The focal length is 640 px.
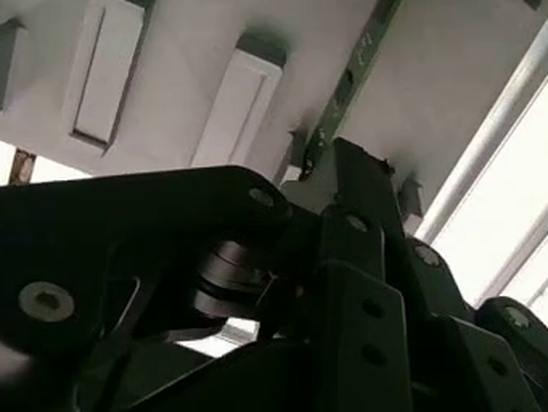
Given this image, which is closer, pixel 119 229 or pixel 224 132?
pixel 119 229

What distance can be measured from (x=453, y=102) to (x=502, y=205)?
5.3cm

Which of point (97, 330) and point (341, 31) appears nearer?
point (97, 330)

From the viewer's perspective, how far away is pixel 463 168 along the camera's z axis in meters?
0.242

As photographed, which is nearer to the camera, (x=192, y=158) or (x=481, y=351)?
(x=481, y=351)

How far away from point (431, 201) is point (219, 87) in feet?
0.298

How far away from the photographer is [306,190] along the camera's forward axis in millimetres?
141

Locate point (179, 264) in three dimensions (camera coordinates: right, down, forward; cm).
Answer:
(-1.6, 1.0, 10.8)

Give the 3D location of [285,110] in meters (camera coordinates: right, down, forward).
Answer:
(0.004, -0.034, 0.228)

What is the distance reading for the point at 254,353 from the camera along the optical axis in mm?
86

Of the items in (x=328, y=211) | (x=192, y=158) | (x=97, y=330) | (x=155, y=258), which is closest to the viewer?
(x=97, y=330)

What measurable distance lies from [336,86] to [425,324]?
0.130m

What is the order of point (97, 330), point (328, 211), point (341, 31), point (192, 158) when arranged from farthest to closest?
1. point (192, 158)
2. point (341, 31)
3. point (328, 211)
4. point (97, 330)

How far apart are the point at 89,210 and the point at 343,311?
0.039 metres

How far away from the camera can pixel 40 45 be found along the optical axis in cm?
22.5

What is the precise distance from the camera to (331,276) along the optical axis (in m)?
0.097

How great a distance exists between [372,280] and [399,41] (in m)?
0.132

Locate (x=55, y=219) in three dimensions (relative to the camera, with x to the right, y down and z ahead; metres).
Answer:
(-0.030, 0.002, 0.088)

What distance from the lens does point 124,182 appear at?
0.336 ft

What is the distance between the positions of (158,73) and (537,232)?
6.32 inches

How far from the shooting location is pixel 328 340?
3.30 inches

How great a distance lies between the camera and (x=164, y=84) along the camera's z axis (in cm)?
22.7

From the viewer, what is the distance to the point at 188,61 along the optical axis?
222 mm
